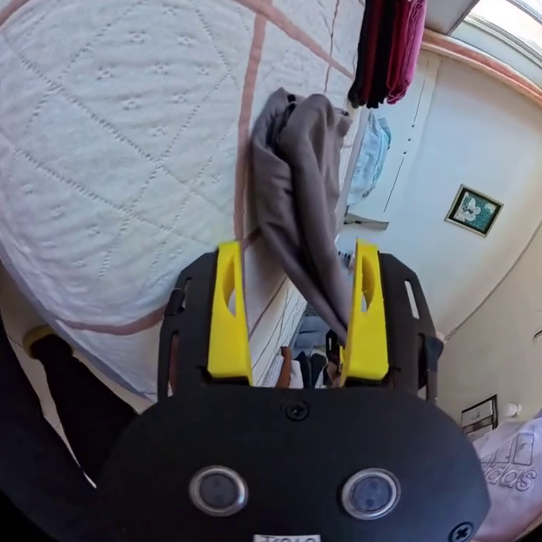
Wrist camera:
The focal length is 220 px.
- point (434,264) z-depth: 220 centimetres
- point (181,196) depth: 11 centimetres
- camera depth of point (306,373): 80 centimetres
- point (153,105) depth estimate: 7 centimetres
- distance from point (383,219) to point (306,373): 199 centimetres
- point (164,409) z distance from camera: 5 centimetres
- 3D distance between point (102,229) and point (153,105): 6 centimetres
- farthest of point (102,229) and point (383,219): point (383,219)
